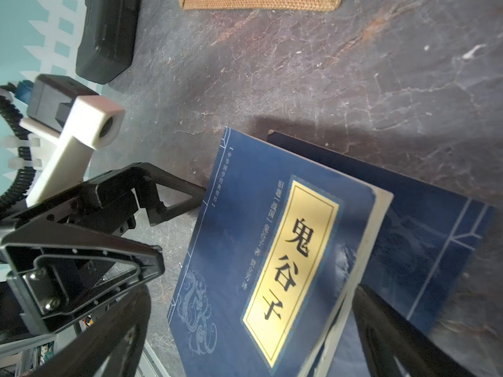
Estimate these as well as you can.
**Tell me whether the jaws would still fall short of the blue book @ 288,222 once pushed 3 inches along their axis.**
No.

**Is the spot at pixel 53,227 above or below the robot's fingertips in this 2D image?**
Above.

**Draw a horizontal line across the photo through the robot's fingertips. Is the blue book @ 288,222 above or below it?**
Above.

